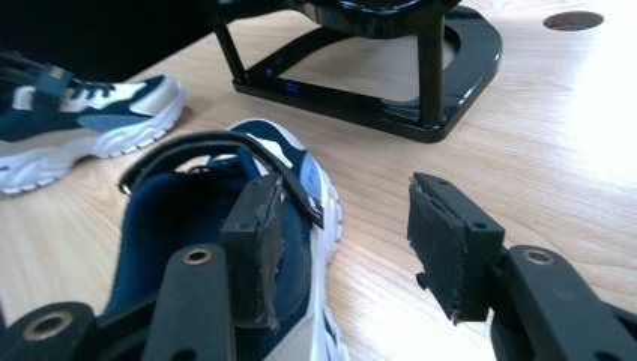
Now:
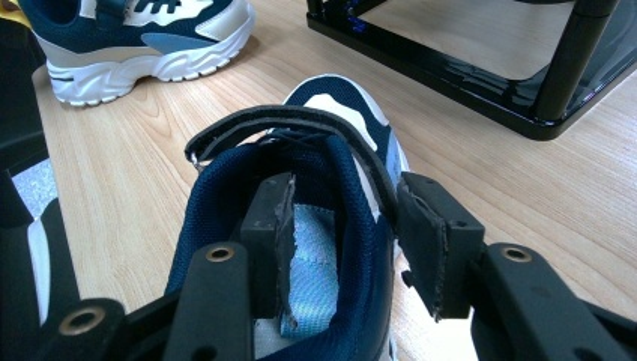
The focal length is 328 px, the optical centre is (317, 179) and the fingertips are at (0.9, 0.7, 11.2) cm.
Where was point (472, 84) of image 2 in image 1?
[373, 110]
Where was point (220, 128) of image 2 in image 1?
[146, 160]
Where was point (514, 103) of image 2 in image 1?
[407, 118]
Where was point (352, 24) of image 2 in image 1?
[273, 83]
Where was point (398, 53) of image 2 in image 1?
[313, 98]
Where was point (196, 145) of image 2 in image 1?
[126, 177]
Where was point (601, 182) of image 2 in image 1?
[481, 164]
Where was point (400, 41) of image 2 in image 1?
[313, 88]
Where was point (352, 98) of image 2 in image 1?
[270, 133]
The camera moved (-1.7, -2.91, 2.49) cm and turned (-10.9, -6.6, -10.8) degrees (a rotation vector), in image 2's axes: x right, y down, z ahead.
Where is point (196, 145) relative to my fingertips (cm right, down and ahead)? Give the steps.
In image 1: (126, 177)
Lens distortion: small
With the camera's turn undone = (126, 177) rotated by (10.9, 6.6, 10.8) degrees = (178, 84)
Parallax in y = 84 − 145 = -61 px
Pixels from centre = 84 − 179 = -95 px
Depth = (focal length × move down − pixels from centre × move ahead) / parallax = (328 × (-2.91) − (-95) × 2.49) / (-61) = (-954.48 − (-236.55)) / (-61) = -717.93 / (-61) = 11.8 cm
Right of the camera = (x − centre x) × depth / focal length = (196 − 317) × 11.8 / 328 = -4.4 cm
Down from the camera = (y − centre y) × depth / focal length = (145 − 179) × 11.8 / 328 = -1.2 cm
Offset = (right, down, depth) − fingertips = (-4.4, -1.2, 11.8) − (0.9, 0.7, 11.2) = (-5.3, -1.9, 0.6) cm
Between the fingers? no
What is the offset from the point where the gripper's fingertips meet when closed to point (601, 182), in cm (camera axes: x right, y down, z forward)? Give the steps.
In image 1: (481, 164)
Lens distortion: small
With the camera's turn undone = (481, 164) rotated by (10.9, 6.6, 10.8) degrees = (541, 135)
Parallax in x = 541 − 601 = -60 px
Pixels from centre = 541 − 317 = 224 px
Depth = (focal length × move right − pixels from centre × move ahead) / parallax = (328 × (-1.7) − 224 × 2.49) / (-60) = (-557.6 − 557.76) / (-60) = -1115.36 / (-60) = 18.6 cm
Right of the camera ≈ 16.3 cm
Down from the camera ≈ 0.2 cm
Offset = (right, down, depth) − fingertips = (16.3, 0.2, 18.6) − (0.9, 0.7, 11.2) = (15.4, -0.5, 7.4) cm
Between the fingers? no
